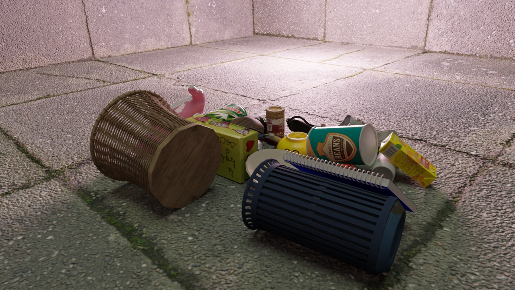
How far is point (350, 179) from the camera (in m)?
0.689
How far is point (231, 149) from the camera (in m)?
0.903
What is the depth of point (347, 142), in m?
0.865
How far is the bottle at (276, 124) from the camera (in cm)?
109.3
